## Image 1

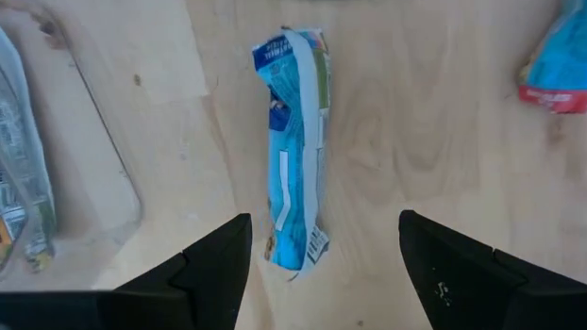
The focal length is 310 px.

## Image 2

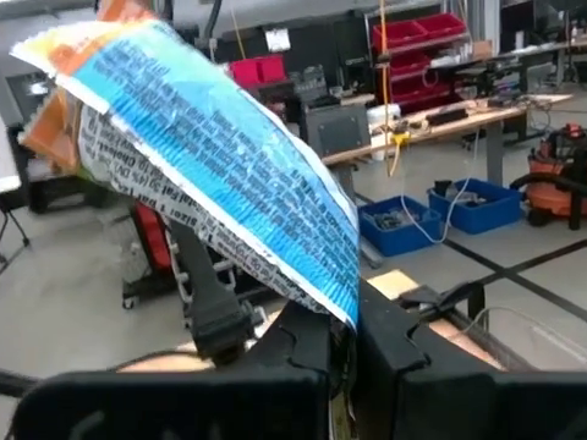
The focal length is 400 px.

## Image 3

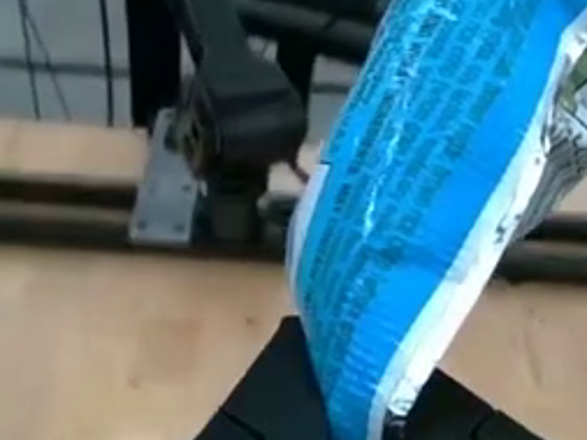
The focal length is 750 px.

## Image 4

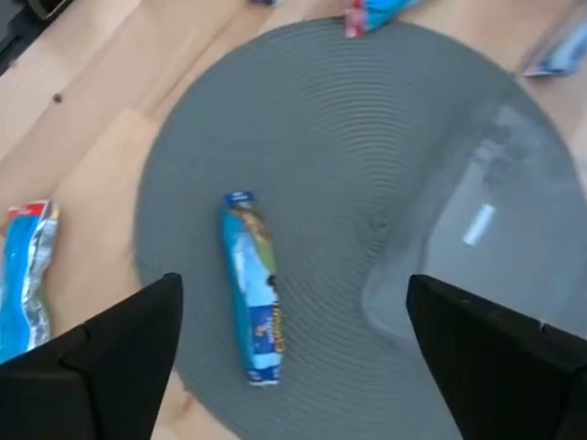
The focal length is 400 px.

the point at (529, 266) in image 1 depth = 6.5 cm
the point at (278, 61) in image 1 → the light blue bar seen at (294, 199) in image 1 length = 6.7 cm
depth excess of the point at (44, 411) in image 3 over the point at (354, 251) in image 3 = 42.1 cm
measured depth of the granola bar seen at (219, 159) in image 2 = 8.6 cm
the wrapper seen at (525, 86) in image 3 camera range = 8.1 cm
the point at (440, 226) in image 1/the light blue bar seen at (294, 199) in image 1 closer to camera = the point at (440, 226) in image 1
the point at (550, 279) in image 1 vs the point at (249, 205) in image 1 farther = the point at (249, 205) in image 1
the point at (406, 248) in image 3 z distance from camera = 8.2 cm
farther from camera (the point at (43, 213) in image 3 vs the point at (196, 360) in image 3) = the point at (43, 213) in image 3
